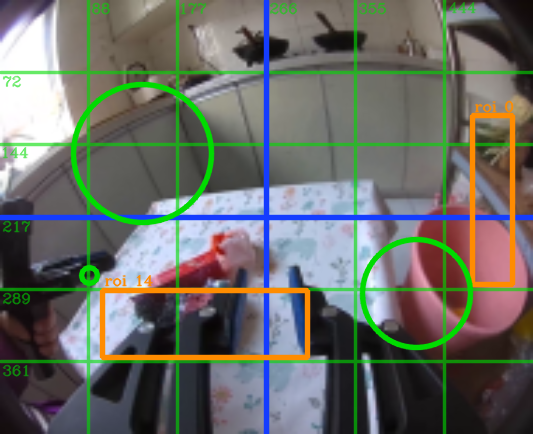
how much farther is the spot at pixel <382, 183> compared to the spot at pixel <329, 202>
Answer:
~0.625 meters
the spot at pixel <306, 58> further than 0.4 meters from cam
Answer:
Yep
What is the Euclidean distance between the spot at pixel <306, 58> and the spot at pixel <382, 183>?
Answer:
~0.726 meters
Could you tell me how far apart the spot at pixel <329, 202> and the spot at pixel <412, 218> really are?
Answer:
~0.827 meters
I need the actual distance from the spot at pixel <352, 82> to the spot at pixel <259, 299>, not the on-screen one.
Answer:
~0.911 meters
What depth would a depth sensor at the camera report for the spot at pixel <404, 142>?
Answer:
~0.776 meters
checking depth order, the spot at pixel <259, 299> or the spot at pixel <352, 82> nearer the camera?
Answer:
The spot at pixel <259, 299>
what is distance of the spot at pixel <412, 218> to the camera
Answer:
~0.865 meters
